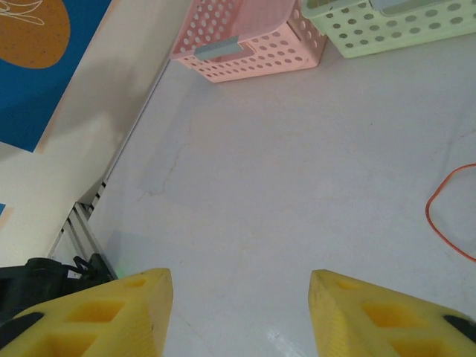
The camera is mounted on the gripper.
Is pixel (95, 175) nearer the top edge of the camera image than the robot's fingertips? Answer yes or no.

Yes

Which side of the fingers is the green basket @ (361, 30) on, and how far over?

11.1 centimetres to the right

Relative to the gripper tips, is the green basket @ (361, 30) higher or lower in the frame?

Higher

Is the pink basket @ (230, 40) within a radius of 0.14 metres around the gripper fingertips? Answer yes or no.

No

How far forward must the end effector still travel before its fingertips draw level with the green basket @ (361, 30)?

23.3 centimetres

